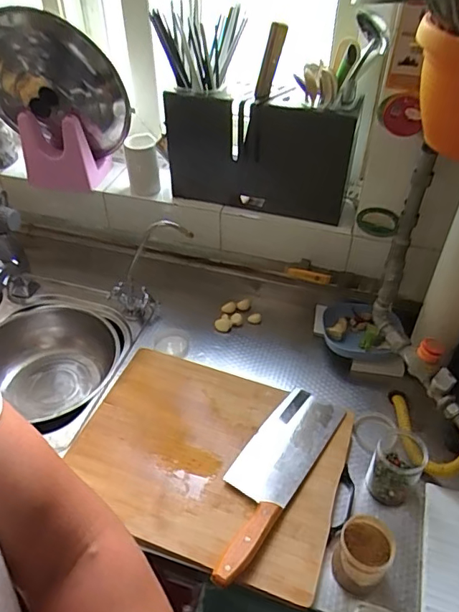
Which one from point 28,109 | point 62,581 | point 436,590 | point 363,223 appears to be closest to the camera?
point 62,581

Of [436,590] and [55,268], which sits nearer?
[436,590]

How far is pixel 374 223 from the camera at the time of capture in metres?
0.847

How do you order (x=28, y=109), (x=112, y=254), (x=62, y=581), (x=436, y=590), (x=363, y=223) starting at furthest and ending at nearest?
(x=112, y=254), (x=28, y=109), (x=363, y=223), (x=436, y=590), (x=62, y=581)

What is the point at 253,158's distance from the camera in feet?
2.980

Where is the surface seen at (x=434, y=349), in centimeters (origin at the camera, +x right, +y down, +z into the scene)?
(30.6, 6.5, 71.8)

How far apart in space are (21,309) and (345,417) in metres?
0.699

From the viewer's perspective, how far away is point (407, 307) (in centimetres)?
93.7

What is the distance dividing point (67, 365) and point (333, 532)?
625 millimetres

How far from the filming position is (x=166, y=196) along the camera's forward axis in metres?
1.016

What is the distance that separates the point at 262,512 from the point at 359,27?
2.408ft

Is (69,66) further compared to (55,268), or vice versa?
(55,268)

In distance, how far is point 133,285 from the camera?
0.966m

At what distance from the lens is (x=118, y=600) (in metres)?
0.314

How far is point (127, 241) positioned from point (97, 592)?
81.3cm

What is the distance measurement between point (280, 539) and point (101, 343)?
0.542 meters

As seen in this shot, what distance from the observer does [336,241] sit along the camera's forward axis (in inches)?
35.36

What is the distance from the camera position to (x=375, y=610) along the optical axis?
587 mm

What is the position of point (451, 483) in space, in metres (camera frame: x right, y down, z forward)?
(0.329, 0.263, 0.714)

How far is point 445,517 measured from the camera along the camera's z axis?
0.668 metres

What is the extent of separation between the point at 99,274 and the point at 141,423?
483 millimetres

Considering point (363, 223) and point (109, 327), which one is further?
point (109, 327)

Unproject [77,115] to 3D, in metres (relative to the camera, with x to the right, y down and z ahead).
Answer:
(-0.298, -0.376, 0.948)
